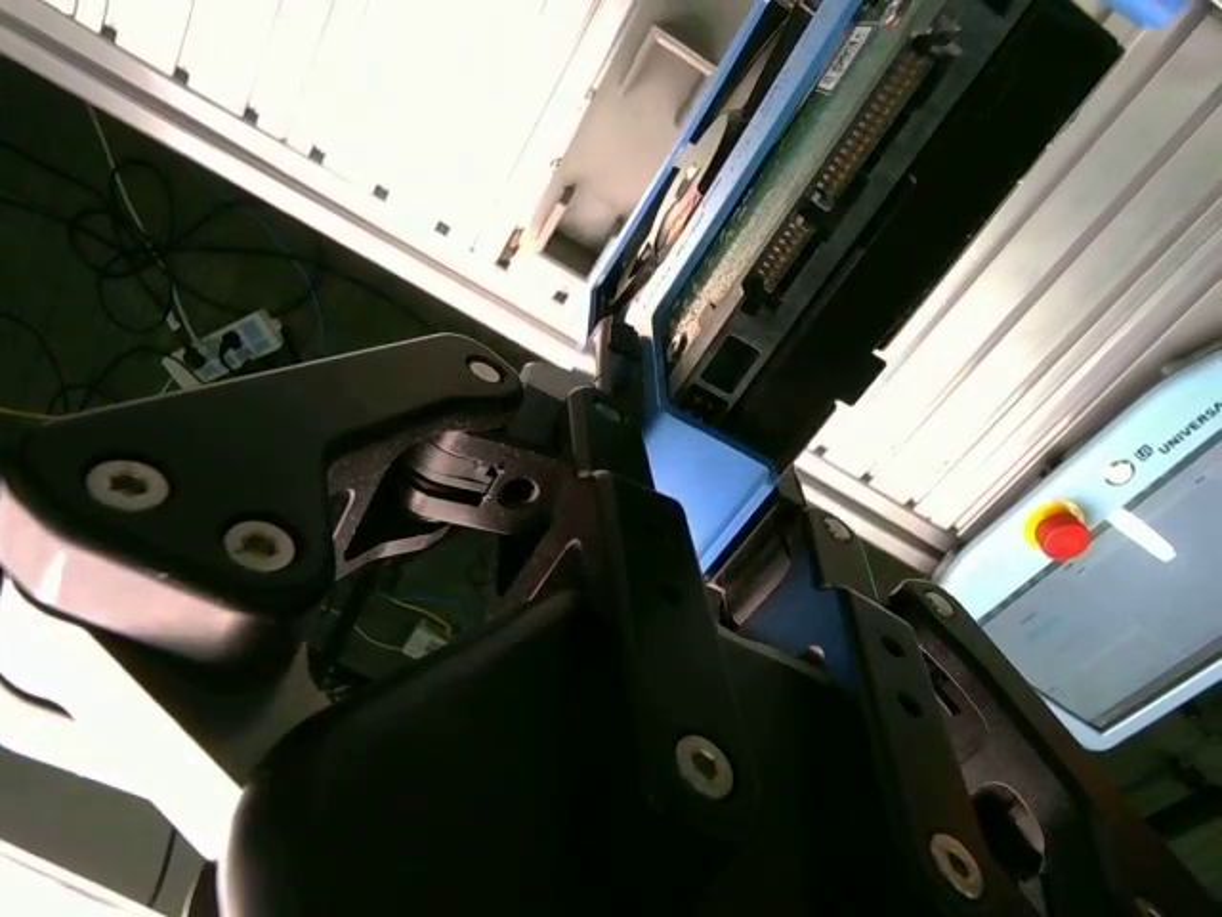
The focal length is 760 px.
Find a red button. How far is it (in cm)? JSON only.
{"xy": [1062, 535], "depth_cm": 46.4}
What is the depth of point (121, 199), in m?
1.271
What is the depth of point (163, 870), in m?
0.845
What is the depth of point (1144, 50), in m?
0.382
